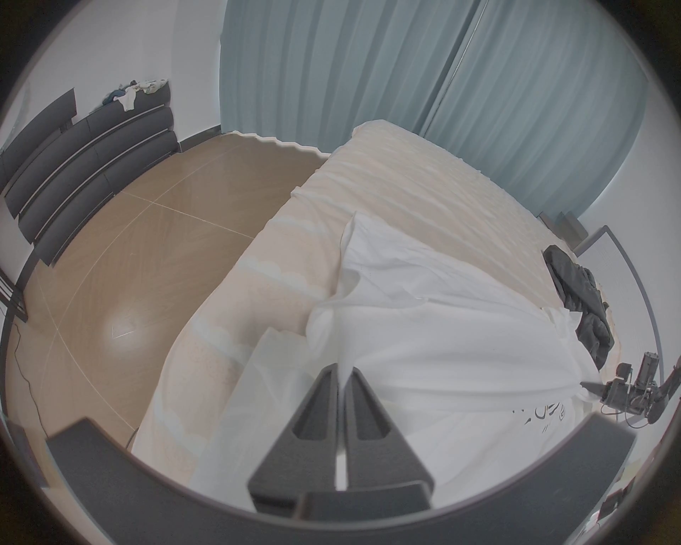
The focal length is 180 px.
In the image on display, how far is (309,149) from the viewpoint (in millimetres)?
1333

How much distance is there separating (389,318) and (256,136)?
1856mm

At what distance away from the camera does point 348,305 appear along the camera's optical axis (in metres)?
0.138

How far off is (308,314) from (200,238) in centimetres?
75.3

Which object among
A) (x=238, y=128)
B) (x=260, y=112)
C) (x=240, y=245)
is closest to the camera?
(x=240, y=245)

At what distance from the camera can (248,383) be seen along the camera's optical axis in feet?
0.322

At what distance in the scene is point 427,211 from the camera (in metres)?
0.306

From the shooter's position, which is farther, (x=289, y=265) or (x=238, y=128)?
(x=238, y=128)

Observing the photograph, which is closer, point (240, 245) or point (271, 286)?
point (271, 286)

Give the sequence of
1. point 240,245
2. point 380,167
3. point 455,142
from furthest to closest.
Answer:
point 455,142 → point 240,245 → point 380,167

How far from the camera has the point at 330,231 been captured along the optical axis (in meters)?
0.213

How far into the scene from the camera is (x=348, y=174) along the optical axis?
1.051ft

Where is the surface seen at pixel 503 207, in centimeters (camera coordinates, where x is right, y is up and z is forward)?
(64.7, 25.5, 55.0)

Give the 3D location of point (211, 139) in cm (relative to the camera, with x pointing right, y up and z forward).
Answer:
(-107.7, 111.0, 113.4)

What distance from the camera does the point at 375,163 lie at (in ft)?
1.247

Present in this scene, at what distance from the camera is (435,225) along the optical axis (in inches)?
11.15

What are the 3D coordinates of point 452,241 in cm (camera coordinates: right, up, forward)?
(18.4, 4.9, 26.9)

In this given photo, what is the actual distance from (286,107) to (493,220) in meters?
1.525

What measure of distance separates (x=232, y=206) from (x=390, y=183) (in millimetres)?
764

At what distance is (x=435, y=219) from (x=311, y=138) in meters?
1.419

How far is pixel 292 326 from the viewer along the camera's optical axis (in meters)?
0.135

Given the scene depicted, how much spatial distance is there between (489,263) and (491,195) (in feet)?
1.867
